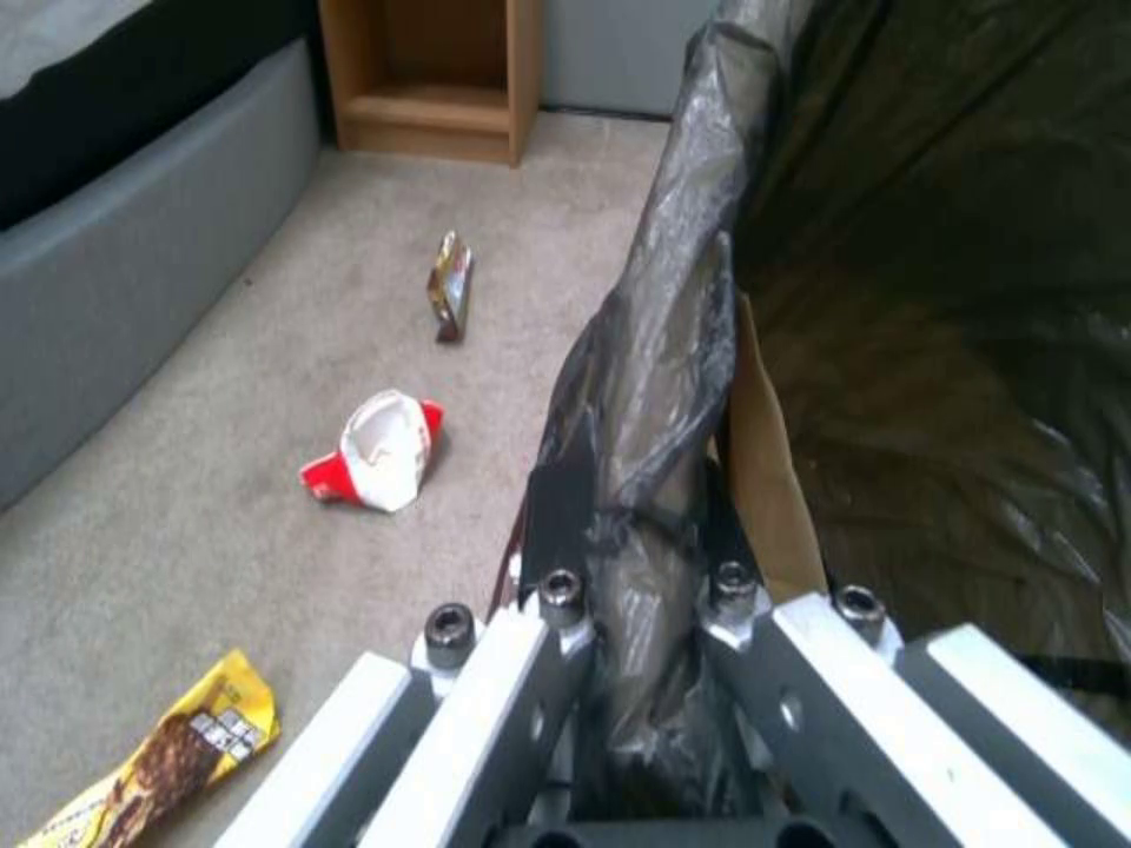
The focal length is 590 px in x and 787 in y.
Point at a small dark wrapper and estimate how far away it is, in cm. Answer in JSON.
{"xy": [452, 285], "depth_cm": 90.1}
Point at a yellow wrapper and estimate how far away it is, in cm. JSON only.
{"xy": [165, 754], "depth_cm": 42.9}
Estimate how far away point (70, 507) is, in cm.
61.1
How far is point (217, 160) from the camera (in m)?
0.821
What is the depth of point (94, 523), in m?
0.601
